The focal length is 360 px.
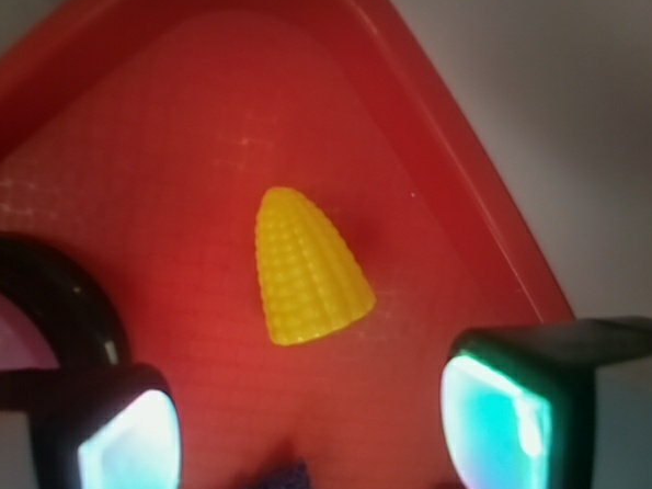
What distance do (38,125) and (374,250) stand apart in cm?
11.3

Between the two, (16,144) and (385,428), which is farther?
(385,428)

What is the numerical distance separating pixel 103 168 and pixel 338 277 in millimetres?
80

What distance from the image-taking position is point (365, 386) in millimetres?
125

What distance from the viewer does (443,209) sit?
122 mm

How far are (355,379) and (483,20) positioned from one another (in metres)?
0.13

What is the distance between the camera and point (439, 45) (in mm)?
117

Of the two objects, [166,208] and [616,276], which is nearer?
[166,208]

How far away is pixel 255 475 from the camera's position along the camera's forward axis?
0.398 ft

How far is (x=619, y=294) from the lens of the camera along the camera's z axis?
0.13 m

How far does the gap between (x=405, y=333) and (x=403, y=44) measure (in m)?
0.09

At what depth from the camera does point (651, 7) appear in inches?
5.00

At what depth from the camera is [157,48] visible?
0.353 ft

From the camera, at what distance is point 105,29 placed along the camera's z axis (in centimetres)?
9.9

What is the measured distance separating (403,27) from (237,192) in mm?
74

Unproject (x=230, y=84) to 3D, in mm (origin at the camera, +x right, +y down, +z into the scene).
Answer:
(-30, -50, 112)

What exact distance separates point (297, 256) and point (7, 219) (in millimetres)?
94

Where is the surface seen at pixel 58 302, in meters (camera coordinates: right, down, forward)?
(-0.080, 0.017, 0.101)

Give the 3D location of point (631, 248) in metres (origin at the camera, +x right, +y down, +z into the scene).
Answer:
(0.118, 0.001, 0.133)

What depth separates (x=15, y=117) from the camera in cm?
9.9
